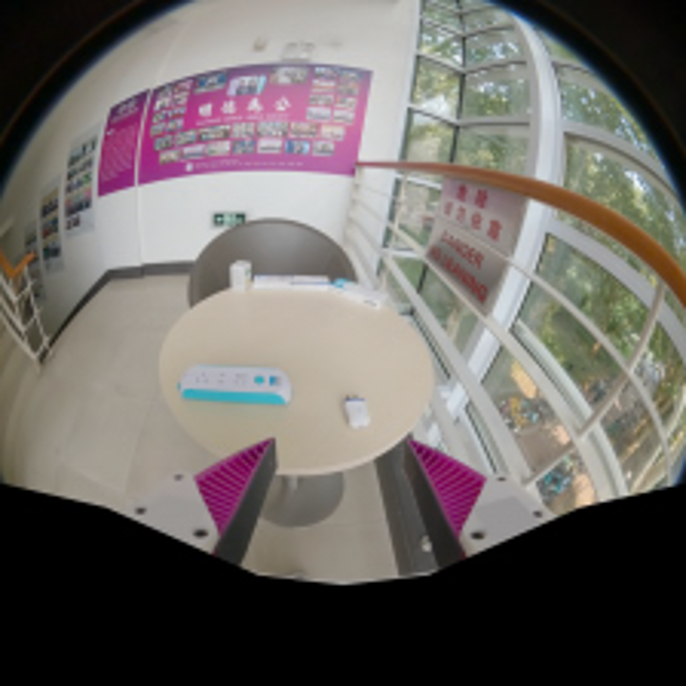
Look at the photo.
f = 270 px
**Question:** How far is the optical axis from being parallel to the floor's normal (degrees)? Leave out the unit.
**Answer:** 54

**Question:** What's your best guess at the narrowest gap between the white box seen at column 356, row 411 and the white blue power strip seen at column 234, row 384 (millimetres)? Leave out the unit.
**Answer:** 89

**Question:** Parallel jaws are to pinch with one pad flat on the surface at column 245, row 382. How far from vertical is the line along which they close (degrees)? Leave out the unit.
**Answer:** 1

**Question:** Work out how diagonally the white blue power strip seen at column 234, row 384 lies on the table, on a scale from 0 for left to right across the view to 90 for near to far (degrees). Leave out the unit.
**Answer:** 7

